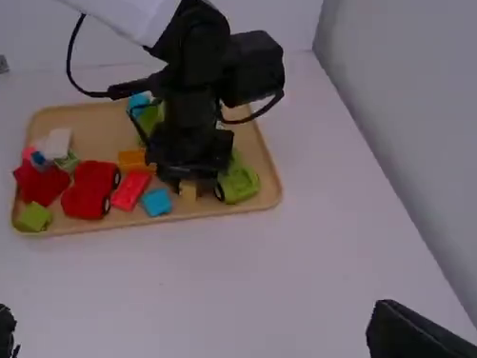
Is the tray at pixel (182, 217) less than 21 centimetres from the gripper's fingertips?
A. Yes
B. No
B
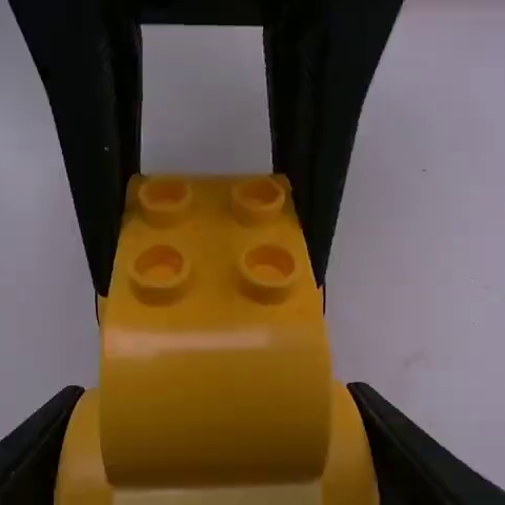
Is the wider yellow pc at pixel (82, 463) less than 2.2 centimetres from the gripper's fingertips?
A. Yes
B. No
B
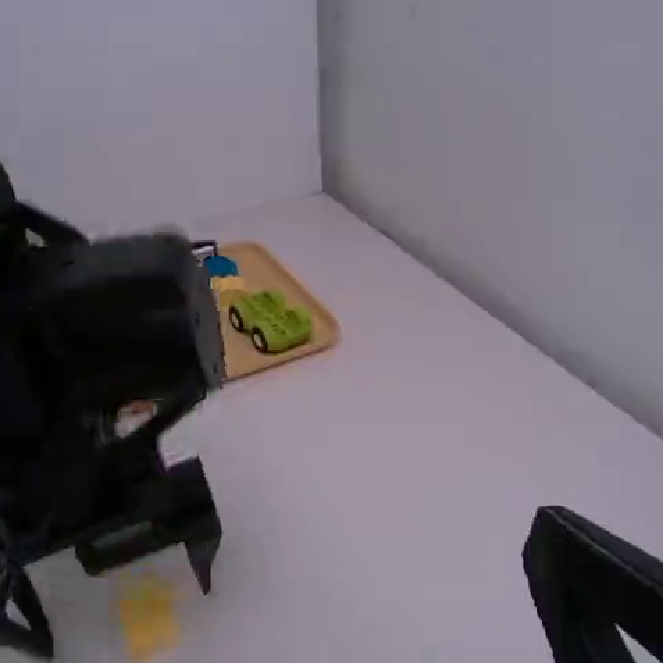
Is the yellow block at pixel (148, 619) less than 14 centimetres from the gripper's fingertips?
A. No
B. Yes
A
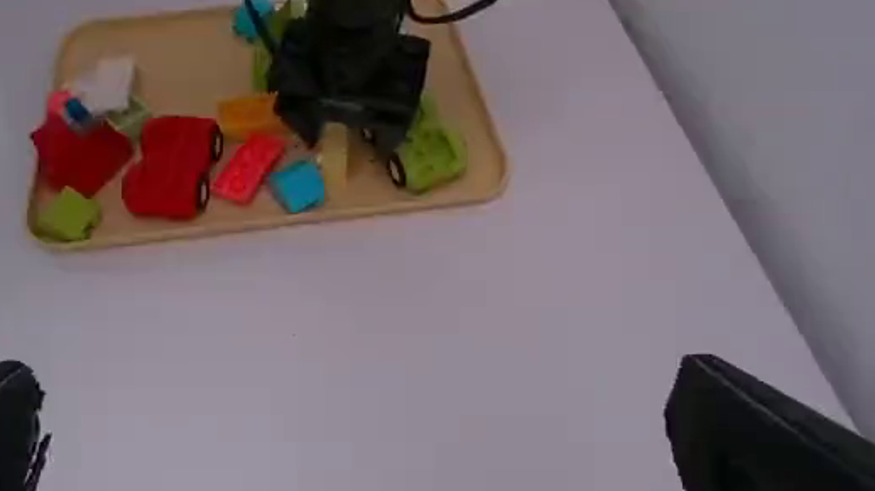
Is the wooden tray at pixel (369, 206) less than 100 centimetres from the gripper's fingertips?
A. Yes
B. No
A
